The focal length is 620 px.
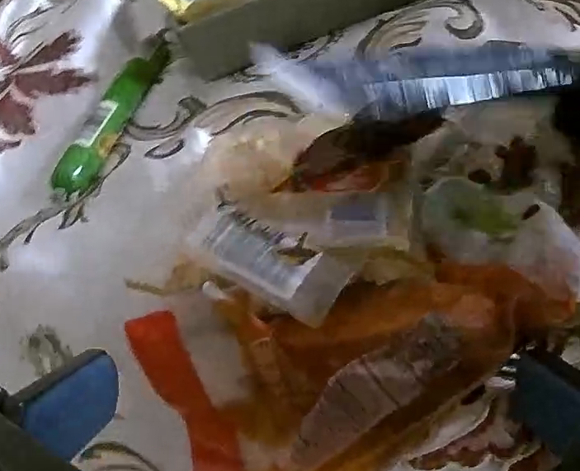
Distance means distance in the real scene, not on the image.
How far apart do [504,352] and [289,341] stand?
0.054m

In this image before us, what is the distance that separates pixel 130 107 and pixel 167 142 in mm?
52

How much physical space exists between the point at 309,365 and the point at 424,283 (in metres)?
0.035

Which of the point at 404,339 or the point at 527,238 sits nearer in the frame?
the point at 404,339

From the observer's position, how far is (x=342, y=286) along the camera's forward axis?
0.476ft

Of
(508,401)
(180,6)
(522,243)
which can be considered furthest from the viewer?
(180,6)

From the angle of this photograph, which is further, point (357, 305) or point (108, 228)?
point (108, 228)

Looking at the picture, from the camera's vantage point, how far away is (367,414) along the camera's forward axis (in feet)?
0.482

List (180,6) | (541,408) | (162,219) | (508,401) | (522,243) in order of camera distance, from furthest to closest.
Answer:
(180,6)
(162,219)
(522,243)
(508,401)
(541,408)

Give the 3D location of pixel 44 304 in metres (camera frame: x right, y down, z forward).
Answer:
(-0.085, 0.025, 0.202)

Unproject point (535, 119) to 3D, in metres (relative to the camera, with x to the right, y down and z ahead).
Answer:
(0.090, -0.042, 0.212)

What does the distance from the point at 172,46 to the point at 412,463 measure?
0.957 ft

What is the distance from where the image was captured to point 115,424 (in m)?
0.176

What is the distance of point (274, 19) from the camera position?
0.300 m

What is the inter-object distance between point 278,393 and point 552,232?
94mm

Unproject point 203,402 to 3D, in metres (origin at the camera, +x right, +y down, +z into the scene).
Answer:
(-0.023, 0.043, 0.155)

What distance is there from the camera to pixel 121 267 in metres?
0.211

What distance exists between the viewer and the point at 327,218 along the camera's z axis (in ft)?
0.495

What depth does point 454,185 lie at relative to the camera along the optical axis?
8.22 inches

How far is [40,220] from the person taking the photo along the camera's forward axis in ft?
0.796

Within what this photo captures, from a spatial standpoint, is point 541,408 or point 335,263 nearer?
point 541,408

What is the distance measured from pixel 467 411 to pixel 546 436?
0.028m

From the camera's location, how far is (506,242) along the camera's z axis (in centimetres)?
18.4
